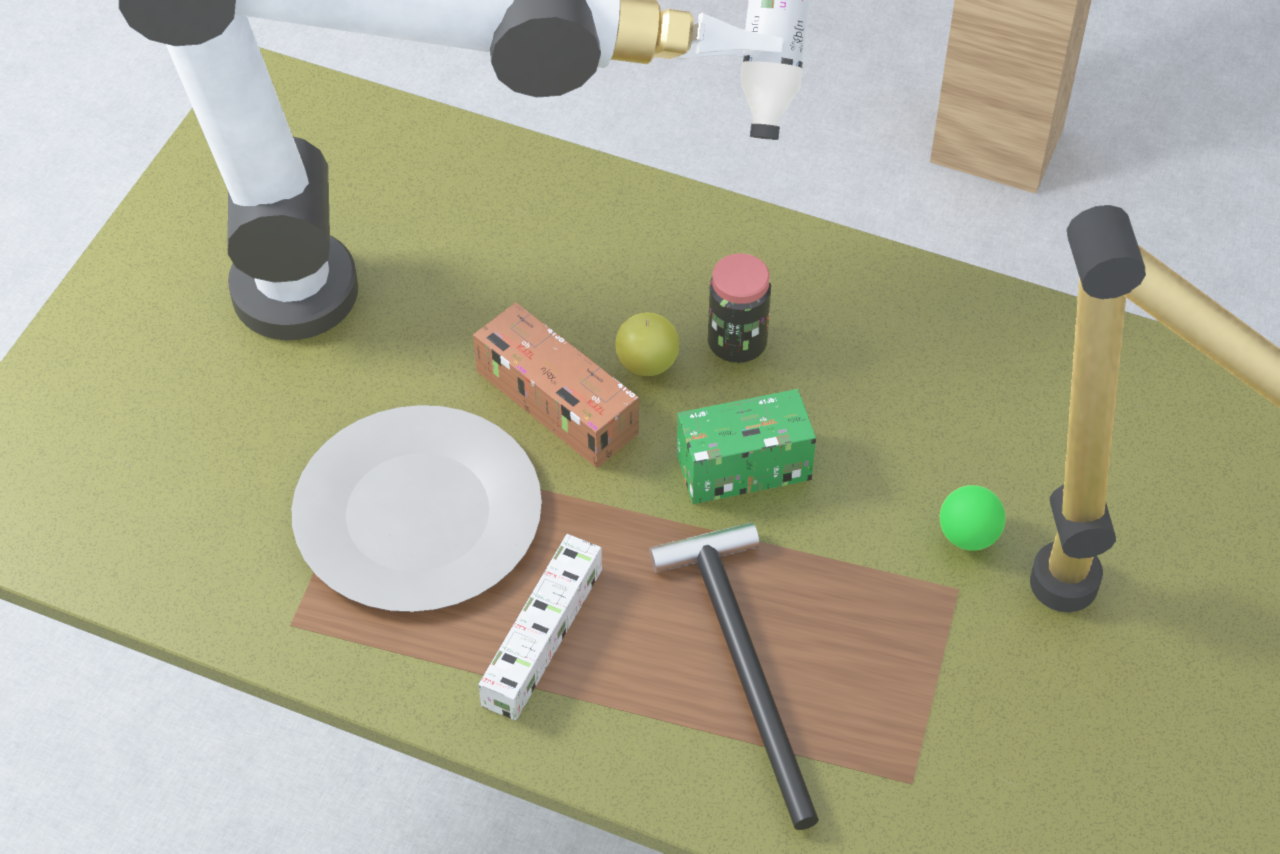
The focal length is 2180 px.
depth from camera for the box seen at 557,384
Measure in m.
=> Roughly 2.29 m.
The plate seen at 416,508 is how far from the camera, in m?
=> Roughly 2.27 m.
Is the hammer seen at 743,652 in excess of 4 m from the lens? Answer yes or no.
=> No.
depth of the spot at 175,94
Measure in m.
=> Roughly 3.84 m.
